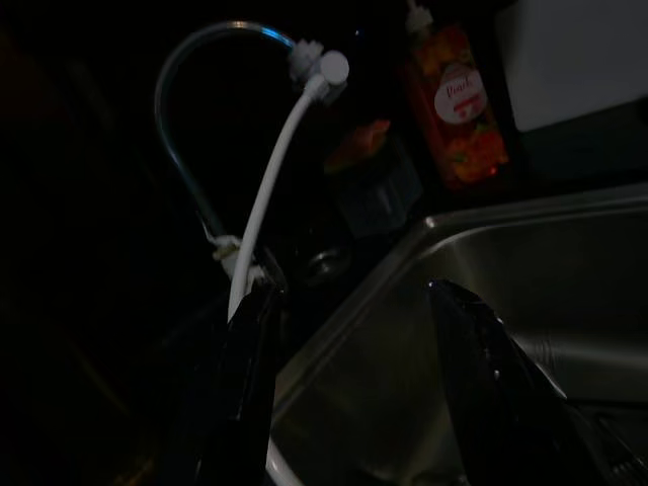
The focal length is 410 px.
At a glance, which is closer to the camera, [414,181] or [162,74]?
[162,74]

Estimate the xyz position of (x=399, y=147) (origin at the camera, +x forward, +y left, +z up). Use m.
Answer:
(0.606, -0.109, 0.135)

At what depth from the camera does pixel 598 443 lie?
1.414 ft

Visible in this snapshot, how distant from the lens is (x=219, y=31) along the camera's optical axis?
0.382 meters

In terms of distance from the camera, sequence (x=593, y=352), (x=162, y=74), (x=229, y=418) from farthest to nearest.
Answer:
(x=593, y=352), (x=162, y=74), (x=229, y=418)

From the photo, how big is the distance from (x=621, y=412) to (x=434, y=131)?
0.401 m

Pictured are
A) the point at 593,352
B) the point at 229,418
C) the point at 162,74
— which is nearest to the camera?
the point at 229,418

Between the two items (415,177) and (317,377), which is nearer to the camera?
(317,377)

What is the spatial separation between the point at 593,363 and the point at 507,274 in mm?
145

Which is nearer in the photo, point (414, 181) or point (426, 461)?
point (426, 461)

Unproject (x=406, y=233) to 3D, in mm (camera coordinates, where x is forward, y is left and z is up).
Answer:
(581, -114, 8)

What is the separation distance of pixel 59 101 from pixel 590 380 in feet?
2.185

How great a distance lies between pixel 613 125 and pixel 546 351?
32.1 cm

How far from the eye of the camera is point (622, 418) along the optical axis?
0.442 meters

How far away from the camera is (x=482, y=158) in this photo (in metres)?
0.581

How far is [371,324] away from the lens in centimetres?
48.8

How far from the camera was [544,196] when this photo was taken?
1.632ft

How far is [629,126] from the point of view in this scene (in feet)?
1.745

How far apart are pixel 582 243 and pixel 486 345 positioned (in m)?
0.475

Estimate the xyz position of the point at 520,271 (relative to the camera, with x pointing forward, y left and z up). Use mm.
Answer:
(529, -253, -43)

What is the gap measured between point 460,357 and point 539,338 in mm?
543

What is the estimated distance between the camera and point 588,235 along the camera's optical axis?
46.1 centimetres

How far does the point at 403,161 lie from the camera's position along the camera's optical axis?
609mm
